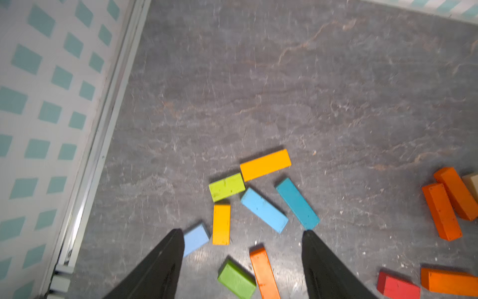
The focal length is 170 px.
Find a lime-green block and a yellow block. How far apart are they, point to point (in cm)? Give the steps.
Lime-green block: at (229, 186), depth ~ 29.5 cm
Yellow block: at (276, 161), depth ~ 30.2 cm
Difference in the image plane ~ 9.3 cm
Depth difference = 30.2 - 29.5 = 0.7 cm
Total distance = sqrt(difference in the image plane**2 + depth difference**2) = sqrt(9.3**2 + 0.7**2) = 9.3 cm
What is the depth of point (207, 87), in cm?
33.0
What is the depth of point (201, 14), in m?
0.347
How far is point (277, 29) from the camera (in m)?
0.349
